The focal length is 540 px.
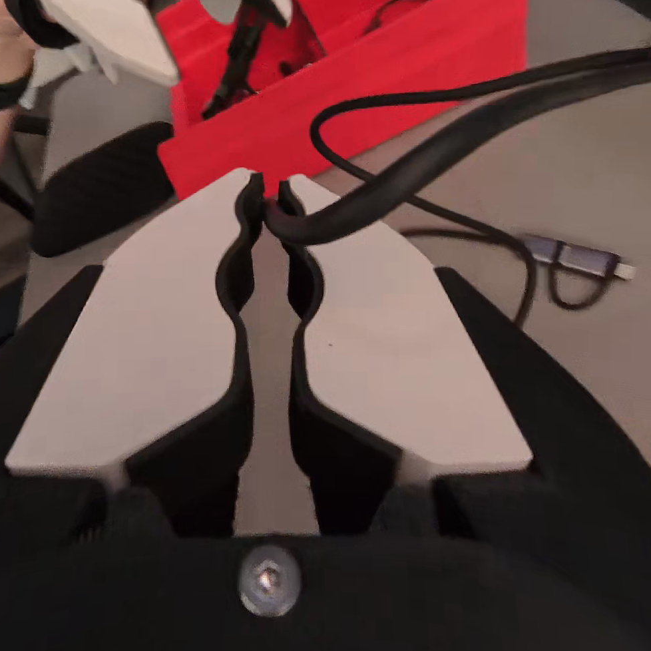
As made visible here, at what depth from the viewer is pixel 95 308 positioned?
85 mm

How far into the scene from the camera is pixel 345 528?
306mm

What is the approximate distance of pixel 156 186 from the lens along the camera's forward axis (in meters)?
0.475

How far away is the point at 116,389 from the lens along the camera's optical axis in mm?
75

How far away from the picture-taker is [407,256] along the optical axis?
0.326 feet

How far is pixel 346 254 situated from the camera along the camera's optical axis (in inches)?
3.91

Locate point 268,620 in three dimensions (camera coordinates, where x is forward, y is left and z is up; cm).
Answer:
(5.5, 0.6, -2.5)

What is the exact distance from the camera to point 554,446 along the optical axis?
0.243 ft

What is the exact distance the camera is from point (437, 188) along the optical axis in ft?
1.237

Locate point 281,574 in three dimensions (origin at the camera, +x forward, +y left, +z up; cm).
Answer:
(5.9, 0.5, -2.3)

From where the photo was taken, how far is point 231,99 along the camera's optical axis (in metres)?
0.418
